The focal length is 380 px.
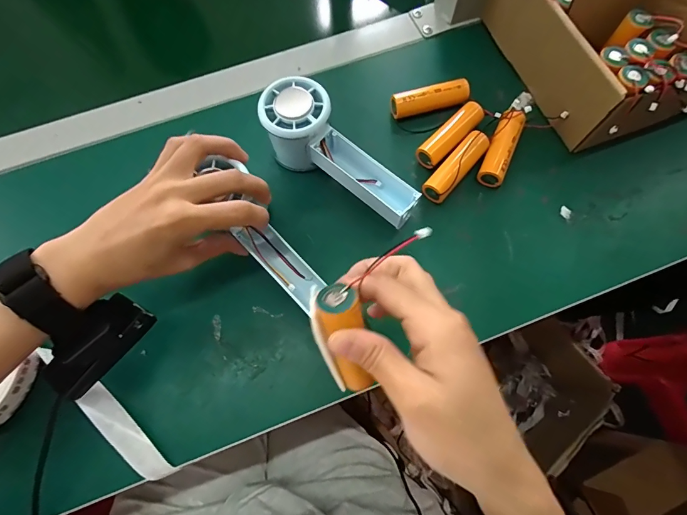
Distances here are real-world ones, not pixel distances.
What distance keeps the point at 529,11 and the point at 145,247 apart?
1.196 feet

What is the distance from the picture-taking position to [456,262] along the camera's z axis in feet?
1.046

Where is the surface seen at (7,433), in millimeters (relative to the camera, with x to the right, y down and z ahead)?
(-256, 134, 288)

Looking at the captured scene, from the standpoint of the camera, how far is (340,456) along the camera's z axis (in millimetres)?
448

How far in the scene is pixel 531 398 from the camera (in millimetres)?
770

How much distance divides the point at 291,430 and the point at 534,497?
0.386 meters

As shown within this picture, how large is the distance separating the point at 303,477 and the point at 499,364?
550 millimetres

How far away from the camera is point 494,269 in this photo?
316mm

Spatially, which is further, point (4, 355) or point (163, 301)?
point (163, 301)

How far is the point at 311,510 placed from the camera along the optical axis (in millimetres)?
359

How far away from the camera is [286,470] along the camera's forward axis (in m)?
0.446

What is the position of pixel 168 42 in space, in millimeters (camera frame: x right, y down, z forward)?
(-467, -575, 1011)

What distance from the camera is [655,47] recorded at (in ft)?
0.976

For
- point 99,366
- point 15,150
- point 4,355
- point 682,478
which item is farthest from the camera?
point 682,478

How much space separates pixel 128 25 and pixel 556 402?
1250 millimetres

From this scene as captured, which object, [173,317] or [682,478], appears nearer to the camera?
[173,317]

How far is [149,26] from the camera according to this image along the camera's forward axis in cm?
93.4

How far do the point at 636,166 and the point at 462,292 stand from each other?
0.213m

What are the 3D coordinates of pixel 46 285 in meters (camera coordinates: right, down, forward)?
(-0.177, 0.017, 0.225)

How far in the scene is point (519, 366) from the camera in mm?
803

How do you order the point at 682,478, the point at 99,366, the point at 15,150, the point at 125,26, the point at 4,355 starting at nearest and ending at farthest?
the point at 4,355
the point at 99,366
the point at 15,150
the point at 682,478
the point at 125,26

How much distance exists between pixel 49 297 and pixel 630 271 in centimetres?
42.1

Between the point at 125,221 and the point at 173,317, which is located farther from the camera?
the point at 173,317
